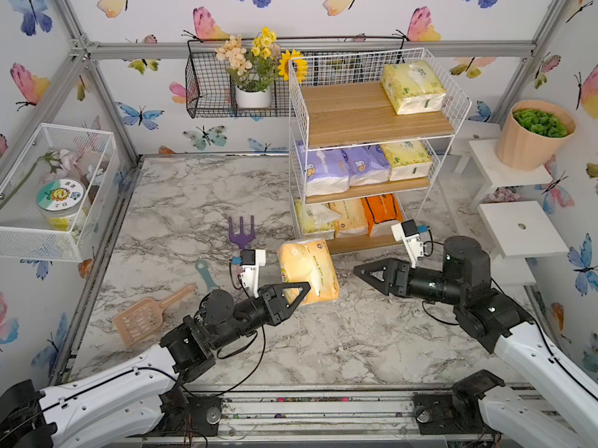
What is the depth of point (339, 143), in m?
0.69
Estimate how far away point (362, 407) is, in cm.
76.7
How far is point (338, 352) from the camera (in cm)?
84.0
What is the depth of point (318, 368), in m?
0.82
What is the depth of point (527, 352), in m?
0.51
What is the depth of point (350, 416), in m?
0.76
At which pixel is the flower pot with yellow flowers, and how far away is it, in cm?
(251, 67), 86.7 cm
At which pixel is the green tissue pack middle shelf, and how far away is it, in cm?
(413, 160), 80.1 cm
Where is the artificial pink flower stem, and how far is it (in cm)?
(61, 162), 76.5 cm
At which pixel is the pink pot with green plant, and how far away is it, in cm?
(533, 130), 79.3 cm
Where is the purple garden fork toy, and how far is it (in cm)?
(242, 239), 102.9 cm
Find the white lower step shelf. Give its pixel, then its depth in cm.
(519, 229), 86.3 cm
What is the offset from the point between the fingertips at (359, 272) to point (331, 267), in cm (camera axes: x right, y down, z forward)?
-5.6, -1.2, -0.7
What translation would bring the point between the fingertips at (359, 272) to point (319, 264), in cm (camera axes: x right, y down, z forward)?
-8.0, -1.8, -1.6
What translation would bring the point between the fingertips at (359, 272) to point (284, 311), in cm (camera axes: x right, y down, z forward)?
-14.8, 5.6, -6.7
